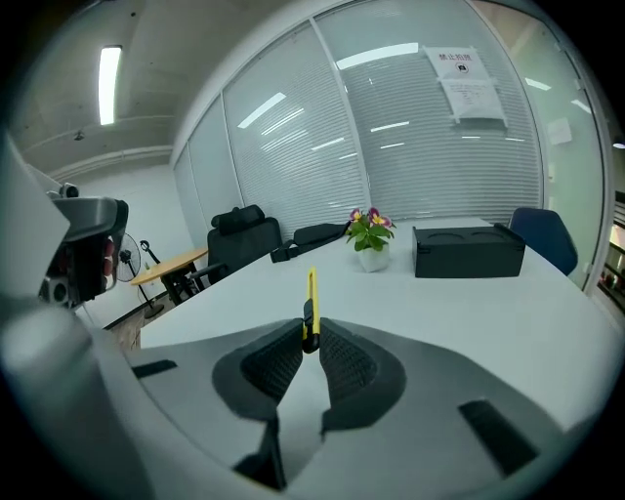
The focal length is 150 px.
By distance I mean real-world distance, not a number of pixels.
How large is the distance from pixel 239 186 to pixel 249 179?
15.8cm

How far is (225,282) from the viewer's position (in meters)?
0.474

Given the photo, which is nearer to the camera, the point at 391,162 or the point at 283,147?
the point at 391,162

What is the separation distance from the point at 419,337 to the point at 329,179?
86.2cm

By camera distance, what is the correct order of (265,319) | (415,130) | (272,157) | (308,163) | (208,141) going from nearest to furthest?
1. (265,319)
2. (415,130)
3. (308,163)
4. (272,157)
5. (208,141)

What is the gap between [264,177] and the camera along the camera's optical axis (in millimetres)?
1058

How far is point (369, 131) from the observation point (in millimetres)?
625

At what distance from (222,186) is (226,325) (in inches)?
61.98

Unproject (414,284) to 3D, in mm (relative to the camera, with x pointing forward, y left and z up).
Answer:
(253, -202, -72)

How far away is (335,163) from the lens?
0.776 metres

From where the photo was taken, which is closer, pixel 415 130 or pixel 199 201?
pixel 415 130

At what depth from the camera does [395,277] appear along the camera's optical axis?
294 mm

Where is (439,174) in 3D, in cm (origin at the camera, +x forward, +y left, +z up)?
(53.8, -62.0, 36.0)

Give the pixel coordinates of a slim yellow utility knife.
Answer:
[310, 299]

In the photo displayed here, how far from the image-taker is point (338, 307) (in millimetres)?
258

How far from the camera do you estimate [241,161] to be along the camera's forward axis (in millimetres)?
1113

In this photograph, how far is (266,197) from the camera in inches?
44.18

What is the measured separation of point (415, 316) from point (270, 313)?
0.855 ft
